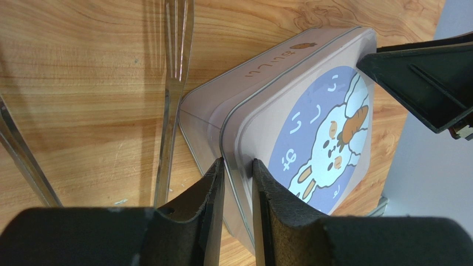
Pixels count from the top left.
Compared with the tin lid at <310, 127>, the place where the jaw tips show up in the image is lower.
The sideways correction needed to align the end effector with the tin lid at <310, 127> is 0.054m right.
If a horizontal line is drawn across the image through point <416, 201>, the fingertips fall above it.
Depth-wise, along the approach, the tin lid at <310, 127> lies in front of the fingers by 0.041m.
